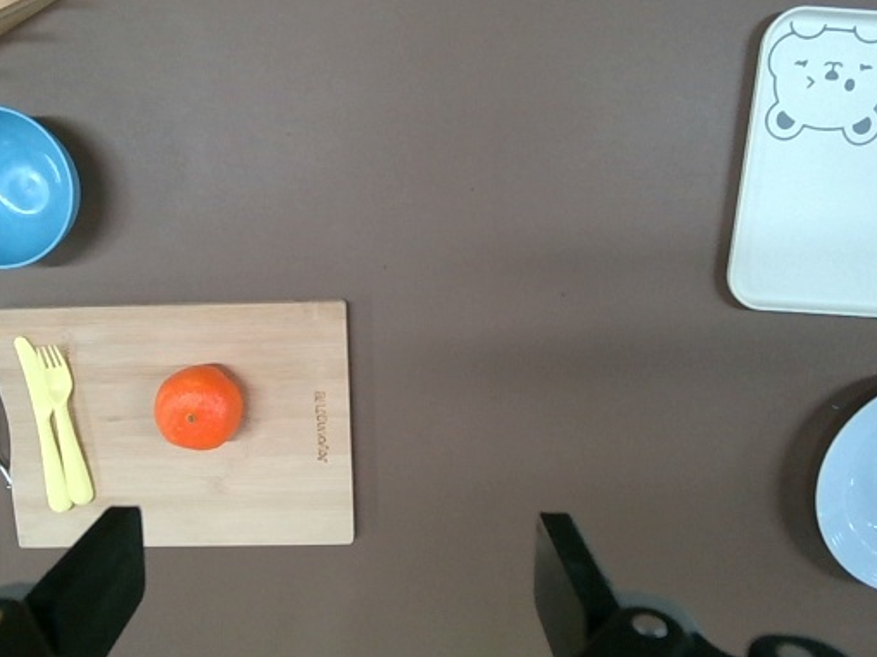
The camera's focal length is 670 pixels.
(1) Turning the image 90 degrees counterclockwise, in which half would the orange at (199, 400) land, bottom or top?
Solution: Bottom.
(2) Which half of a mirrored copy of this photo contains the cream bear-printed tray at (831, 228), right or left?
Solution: Left.
